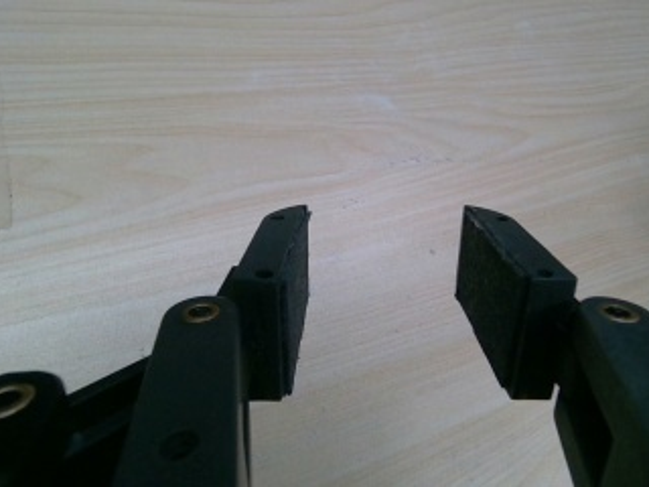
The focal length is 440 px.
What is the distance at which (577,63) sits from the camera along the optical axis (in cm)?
31.8

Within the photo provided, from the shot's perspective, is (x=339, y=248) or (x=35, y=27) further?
(x=35, y=27)

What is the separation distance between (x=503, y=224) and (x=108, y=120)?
0.183m

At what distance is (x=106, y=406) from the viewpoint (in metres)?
0.069

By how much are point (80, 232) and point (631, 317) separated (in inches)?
7.14

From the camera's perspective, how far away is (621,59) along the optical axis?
33.7 centimetres

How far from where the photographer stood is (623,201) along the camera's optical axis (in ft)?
0.815

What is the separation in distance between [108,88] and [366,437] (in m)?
0.194

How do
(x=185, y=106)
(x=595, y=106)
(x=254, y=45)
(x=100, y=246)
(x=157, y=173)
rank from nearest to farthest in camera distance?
1. (x=100, y=246)
2. (x=157, y=173)
3. (x=185, y=106)
4. (x=254, y=45)
5. (x=595, y=106)

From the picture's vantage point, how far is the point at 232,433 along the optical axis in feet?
0.172

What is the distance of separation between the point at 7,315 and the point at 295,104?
156 mm

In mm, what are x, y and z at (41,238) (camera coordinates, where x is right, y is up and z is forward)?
(-106, 2, 173)

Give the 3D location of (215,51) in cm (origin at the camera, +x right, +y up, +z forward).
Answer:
(-5.9, 10.4, 24.4)

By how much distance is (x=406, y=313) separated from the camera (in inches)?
7.26

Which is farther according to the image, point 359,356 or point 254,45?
point 254,45

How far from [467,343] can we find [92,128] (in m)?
0.189

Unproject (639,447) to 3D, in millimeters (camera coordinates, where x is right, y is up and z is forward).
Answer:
(39, -25, 51)

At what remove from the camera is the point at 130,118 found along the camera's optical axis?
0.687 feet

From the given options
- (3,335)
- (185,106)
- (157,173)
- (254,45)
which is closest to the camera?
(3,335)

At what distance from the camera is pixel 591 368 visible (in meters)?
0.065

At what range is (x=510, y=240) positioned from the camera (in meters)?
0.091

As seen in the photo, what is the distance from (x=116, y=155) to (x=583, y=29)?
0.368 meters

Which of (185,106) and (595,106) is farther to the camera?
(595,106)
